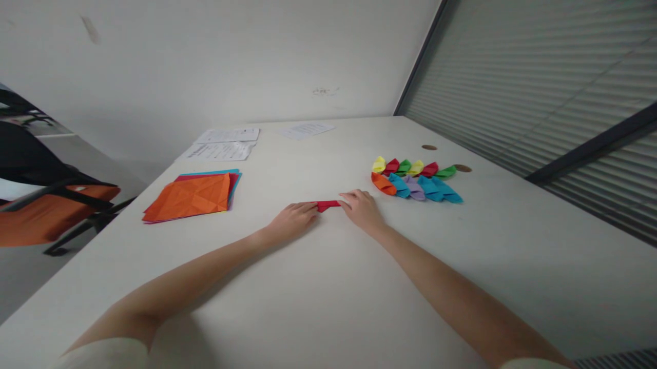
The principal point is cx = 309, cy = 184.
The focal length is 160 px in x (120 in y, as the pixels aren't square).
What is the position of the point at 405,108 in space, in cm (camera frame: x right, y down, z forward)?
(59.2, -62.0, 100.0)

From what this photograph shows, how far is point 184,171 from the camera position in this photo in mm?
571

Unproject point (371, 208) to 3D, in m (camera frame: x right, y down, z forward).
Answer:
(0.136, 0.069, 0.355)

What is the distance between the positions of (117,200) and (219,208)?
1065 millimetres

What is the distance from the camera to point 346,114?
3.262 ft

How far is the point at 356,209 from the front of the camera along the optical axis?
0.36 meters

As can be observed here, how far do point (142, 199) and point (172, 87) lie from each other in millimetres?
879

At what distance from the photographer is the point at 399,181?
48.4cm

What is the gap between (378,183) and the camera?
0.48 meters

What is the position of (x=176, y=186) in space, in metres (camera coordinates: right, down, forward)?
(-0.415, 0.006, 0.506)

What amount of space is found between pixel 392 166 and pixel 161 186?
0.75 metres

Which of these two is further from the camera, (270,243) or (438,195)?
(438,195)

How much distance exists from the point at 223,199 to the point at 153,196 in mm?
219

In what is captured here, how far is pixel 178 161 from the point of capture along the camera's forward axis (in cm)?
64.0

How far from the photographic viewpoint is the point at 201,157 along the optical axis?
0.65 m

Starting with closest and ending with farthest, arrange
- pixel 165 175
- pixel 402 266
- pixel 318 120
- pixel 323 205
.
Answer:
pixel 402 266 → pixel 323 205 → pixel 165 175 → pixel 318 120

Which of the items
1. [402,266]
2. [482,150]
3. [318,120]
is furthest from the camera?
[318,120]

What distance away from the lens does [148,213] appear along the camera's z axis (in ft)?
1.38

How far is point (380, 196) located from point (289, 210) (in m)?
0.26

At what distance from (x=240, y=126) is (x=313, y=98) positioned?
46.8 centimetres

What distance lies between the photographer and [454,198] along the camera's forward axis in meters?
0.43

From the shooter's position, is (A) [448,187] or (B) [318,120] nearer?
(A) [448,187]

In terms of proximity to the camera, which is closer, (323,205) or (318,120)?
(323,205)
